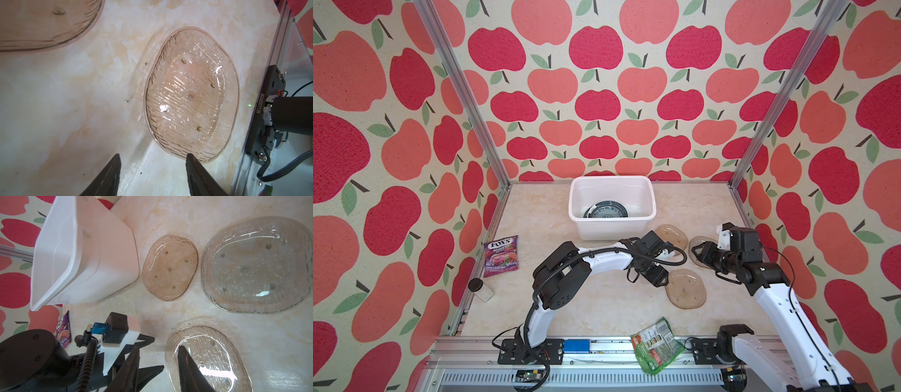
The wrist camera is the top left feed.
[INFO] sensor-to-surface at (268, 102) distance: 8.5 inches.
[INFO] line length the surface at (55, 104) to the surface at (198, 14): 8.0 inches.
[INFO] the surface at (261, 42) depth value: 9.4 inches.
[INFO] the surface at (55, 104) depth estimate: 3.6 inches.
